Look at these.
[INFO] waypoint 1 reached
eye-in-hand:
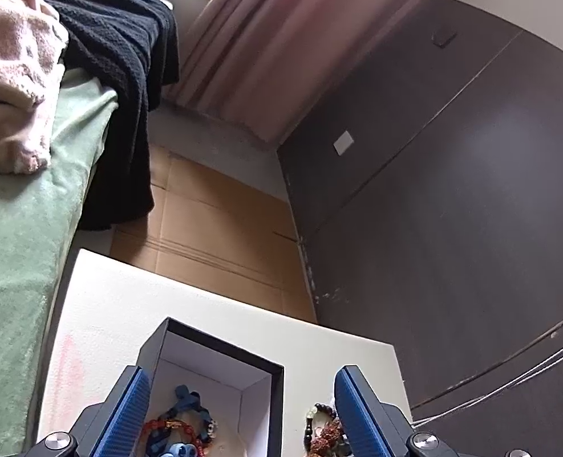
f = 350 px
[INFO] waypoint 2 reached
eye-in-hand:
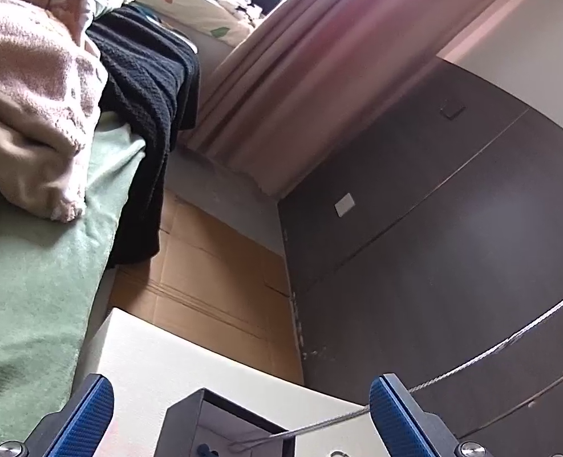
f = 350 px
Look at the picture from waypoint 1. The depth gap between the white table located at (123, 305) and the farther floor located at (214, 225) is 861 millimetres.
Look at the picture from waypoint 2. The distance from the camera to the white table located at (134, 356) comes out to 272 millimetres.
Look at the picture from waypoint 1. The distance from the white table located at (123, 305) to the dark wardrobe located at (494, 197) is 859 millimetres.
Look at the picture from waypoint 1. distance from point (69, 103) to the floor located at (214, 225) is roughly 752 millimetres
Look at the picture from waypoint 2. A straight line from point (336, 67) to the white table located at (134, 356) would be 1438 millimetres long.
